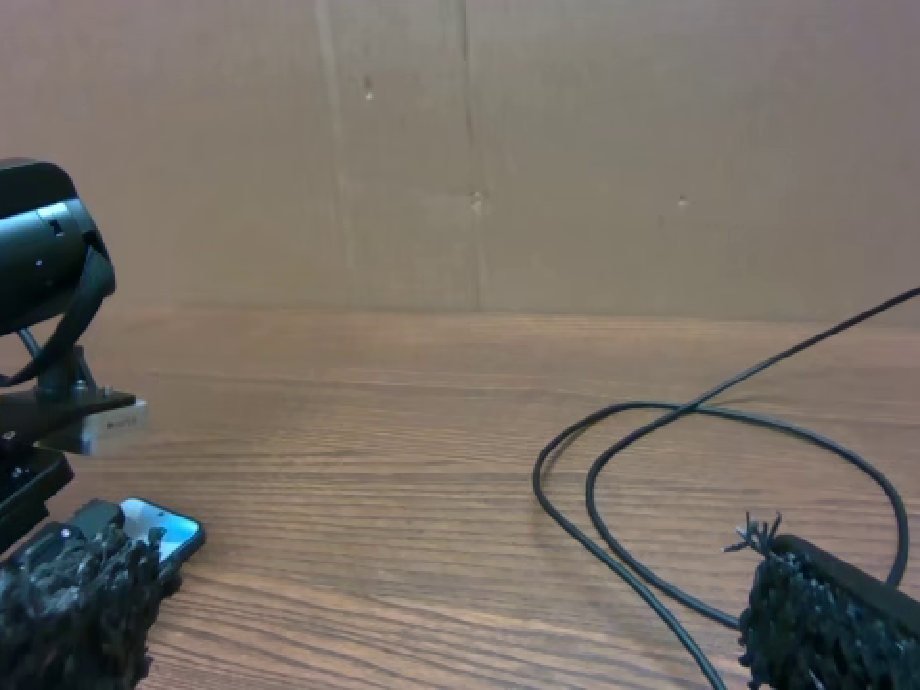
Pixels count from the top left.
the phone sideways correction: 191mm left.
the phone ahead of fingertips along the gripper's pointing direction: 224mm.
